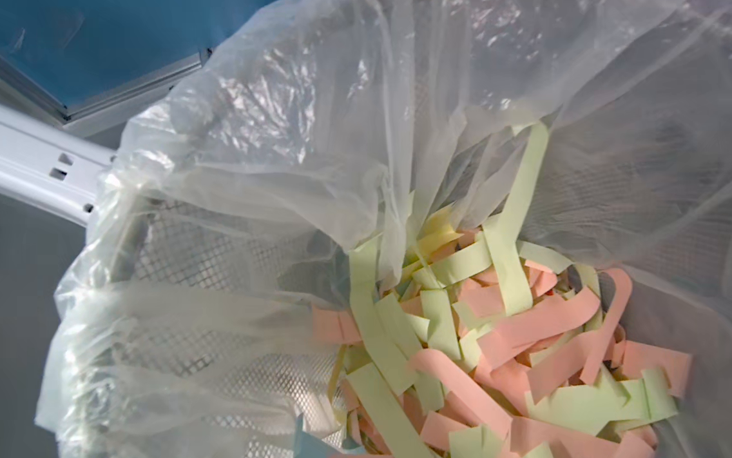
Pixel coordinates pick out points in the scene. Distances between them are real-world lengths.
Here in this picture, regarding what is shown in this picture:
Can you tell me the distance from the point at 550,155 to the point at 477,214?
0.209ft

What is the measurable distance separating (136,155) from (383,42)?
0.318 feet

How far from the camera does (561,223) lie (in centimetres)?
26.4

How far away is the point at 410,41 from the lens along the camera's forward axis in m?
0.171

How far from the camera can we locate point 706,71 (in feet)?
0.452

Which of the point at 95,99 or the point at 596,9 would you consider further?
the point at 95,99

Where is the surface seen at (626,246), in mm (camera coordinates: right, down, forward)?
(142, 9, 227)

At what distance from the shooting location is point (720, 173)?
0.495 ft

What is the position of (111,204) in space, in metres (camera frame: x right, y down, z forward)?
(-0.082, -0.007, 0.146)

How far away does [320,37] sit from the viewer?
0.535ft

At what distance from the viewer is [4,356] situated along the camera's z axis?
1.628 ft

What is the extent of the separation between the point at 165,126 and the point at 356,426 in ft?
0.680

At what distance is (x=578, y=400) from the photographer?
9.70 inches

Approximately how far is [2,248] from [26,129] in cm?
36.8

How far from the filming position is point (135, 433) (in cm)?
13.6

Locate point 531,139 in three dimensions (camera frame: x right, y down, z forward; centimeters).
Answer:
(7.6, -3.8, 19.4)

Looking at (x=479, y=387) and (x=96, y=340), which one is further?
(x=479, y=387)

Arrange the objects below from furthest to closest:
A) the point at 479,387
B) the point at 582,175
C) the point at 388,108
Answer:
the point at 479,387 → the point at 582,175 → the point at 388,108

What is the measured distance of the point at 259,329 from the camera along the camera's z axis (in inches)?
7.88

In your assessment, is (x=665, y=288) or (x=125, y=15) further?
(x=125, y=15)

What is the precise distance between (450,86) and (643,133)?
0.268 feet

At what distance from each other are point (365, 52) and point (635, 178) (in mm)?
133

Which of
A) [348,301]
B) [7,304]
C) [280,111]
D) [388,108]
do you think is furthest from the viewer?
[7,304]
